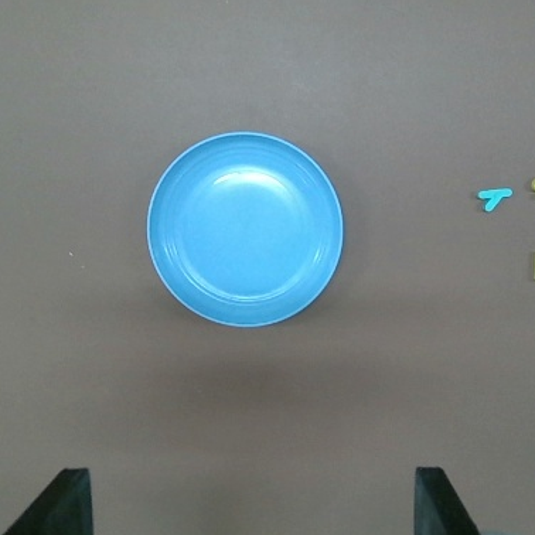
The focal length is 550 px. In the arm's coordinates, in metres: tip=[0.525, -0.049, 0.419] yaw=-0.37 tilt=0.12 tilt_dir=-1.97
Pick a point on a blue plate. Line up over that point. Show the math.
Blue plate: at (245, 227)
Spot straight below the gripper: (279, 249)
Offset right in the image ≈ -0.035 m
Offset up in the image ≈ 0.024 m
Image right, in the arm's axes = (cos(yaw), sin(yaw)) = (cos(-0.37), sin(-0.37)) = (0.932, -0.362)
Image up, in the arm's axes = (-sin(yaw), cos(yaw)) = (0.362, 0.932)
Move = offset right × image right + offset up × image up = -0.035 × (0.932, -0.362) + 0.024 × (0.362, 0.932) = (-0.024, 0.035) m
Goal = tip + move = (0.525, -0.049) + (-0.024, 0.035) = (0.501, -0.014) m
Length of the move = √((-0.024)² + 0.035²) = 0.042 m
Lined up before the move (within 0.02 m)? 0.042 ≥ 0.02, so no
